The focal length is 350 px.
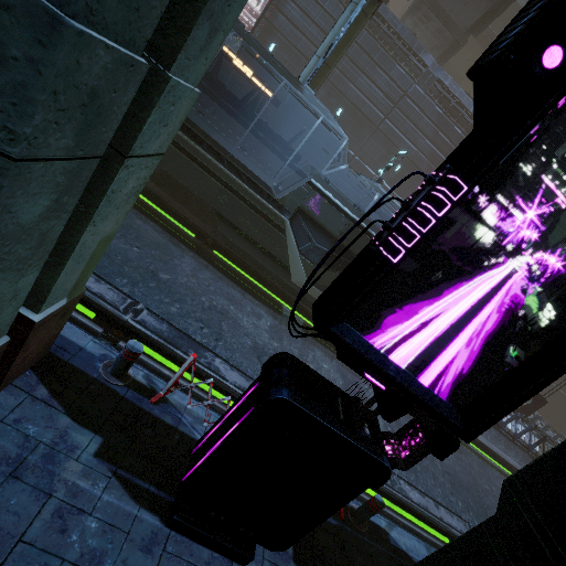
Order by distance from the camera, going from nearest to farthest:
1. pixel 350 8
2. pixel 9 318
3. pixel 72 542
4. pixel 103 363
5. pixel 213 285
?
pixel 9 318, pixel 72 542, pixel 103 363, pixel 213 285, pixel 350 8

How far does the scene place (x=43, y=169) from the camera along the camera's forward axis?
195cm

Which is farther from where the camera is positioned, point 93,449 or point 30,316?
point 93,449

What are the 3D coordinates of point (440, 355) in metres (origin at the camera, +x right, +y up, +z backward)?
(1.40, -0.65, -3.04)

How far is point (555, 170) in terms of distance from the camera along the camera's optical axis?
8.14 feet

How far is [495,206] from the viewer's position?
102 inches

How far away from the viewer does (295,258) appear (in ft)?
39.0

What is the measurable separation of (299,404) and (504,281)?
1.98 metres

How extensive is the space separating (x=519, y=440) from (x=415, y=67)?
24752 mm

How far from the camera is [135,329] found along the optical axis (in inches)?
260

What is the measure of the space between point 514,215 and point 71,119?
290 cm

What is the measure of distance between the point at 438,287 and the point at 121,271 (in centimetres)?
799

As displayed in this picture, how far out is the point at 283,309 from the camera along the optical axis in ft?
44.5

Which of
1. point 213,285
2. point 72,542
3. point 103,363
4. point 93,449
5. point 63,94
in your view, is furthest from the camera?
point 213,285

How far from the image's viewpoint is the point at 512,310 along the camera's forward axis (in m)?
2.86

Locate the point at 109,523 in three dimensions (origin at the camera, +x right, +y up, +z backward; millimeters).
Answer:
(-1742, -2428, -3459)

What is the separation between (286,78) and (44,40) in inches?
435

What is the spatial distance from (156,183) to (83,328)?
28.5ft

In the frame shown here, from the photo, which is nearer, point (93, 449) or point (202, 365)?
point (93, 449)

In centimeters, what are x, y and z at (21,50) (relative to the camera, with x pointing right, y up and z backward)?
(-104, 92, -150)

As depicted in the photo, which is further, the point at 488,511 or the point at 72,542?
the point at 488,511

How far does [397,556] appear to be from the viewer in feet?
18.6

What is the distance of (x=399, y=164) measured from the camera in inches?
1070
